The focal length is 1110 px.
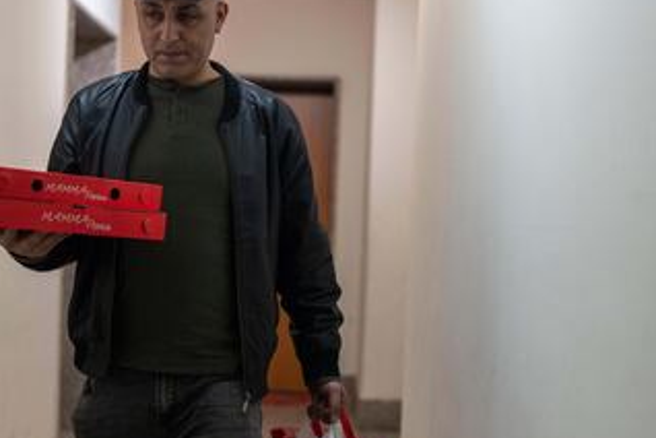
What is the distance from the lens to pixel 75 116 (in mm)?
1933

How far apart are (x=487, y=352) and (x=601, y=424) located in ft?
2.31

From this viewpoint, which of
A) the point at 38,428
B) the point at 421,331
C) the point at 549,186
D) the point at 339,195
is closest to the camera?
the point at 549,186

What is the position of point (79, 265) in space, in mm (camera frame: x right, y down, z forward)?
(-424, 79, 1872)

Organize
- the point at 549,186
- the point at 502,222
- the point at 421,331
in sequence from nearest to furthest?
1. the point at 549,186
2. the point at 502,222
3. the point at 421,331

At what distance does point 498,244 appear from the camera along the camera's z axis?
77.8 inches

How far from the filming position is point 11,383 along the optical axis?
3449 millimetres

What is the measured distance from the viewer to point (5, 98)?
320 cm

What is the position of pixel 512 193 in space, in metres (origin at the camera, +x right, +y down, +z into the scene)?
(0.31, -0.04, 1.88)

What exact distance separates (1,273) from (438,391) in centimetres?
141

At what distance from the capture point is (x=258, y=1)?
20.7 feet

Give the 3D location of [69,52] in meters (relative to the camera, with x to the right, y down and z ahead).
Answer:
(-0.97, -0.62, 4.13)

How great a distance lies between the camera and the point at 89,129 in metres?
1.92

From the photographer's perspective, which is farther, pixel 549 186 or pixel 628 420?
pixel 549 186

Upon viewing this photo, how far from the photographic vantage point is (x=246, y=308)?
1.85 meters

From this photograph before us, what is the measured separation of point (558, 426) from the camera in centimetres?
151

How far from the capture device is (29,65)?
3.52 metres

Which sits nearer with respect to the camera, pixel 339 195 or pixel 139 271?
pixel 139 271

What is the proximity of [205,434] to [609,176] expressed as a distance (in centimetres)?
82

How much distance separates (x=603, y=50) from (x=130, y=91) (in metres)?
0.85

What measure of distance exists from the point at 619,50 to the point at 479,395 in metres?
0.93

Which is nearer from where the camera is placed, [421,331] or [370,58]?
[421,331]

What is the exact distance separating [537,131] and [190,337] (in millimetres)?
642
